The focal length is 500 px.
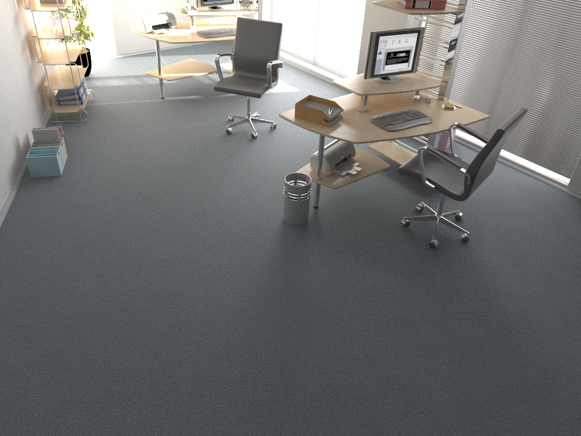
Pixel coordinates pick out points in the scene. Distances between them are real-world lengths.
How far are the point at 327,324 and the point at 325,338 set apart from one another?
0.37 ft

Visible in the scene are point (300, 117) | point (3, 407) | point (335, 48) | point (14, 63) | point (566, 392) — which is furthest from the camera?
point (335, 48)

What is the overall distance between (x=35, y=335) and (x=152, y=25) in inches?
155

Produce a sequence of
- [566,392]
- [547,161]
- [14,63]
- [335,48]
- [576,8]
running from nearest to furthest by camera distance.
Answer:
[566,392] < [576,8] < [14,63] < [547,161] < [335,48]

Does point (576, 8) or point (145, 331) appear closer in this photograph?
point (145, 331)

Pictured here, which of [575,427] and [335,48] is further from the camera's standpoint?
[335,48]

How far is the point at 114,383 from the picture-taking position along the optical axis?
2720 millimetres

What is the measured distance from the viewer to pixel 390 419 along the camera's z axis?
2622mm

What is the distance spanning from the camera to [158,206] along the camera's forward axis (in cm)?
411

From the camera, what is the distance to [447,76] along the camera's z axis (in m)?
4.25

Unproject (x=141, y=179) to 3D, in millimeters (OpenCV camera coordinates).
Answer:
(-1317, -339, 4449)

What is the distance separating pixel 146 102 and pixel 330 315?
12.5 ft

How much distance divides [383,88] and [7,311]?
3.14m

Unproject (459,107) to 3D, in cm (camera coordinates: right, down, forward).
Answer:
(143, -93, 424)

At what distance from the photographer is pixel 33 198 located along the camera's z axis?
4121 millimetres

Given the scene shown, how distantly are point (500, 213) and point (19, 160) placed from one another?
4189 mm

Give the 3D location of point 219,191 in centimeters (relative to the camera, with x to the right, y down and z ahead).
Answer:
(-61, -23, 436)

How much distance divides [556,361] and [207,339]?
2081 mm

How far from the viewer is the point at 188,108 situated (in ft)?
18.9

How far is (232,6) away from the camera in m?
6.16

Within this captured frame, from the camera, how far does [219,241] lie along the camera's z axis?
3779mm

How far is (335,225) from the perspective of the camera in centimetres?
402

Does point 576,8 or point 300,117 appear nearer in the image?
point 300,117
